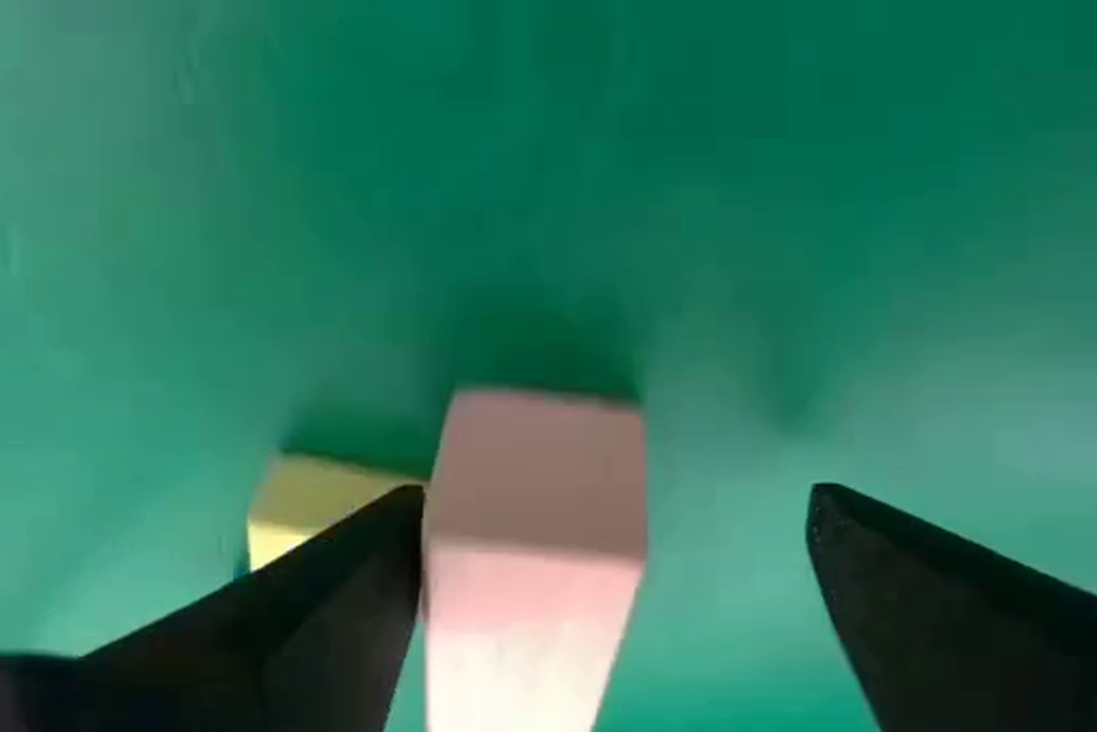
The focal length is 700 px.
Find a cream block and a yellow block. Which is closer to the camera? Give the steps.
Cream block: pixel (525, 571), depth ≈ 8.5 cm
Yellow block: pixel (314, 506), depth ≈ 11.3 cm
Comparison: 8.5 < 11.3
Closer to the camera: cream block
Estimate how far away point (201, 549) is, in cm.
13.9
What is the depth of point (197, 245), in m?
0.091
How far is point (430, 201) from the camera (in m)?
0.085
